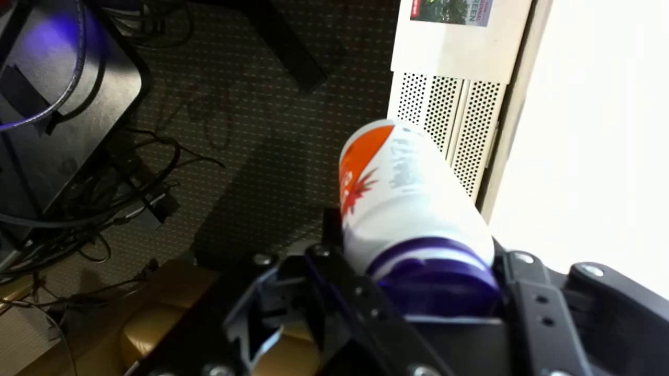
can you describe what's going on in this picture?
a black gripper is holding a white container with orange and purple markings above a dark, patterned floor. there are tangled cables and a dark flat surface on the left, and a pale unit with perforated vents next to a bright white area on the right.
Is the point at (86, 144) more remote from the camera than the point at (252, 183)? Reply YES or NO.
NO
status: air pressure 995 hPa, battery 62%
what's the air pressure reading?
the air pressure is 995 hPa.
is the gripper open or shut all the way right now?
it's partly open, with its jaws around an object.
In this picture, how far from the camera is the bottle seen at (412, 203)? I need it in cm. Roughly is fine. Number only.
13
How far do you reckon the point at (504, 199) is from the bottle seen at (412, 203)? I need it in cm. Roughly is fine. Number only.
34
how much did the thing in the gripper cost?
i can't tell what it cost from a photo.
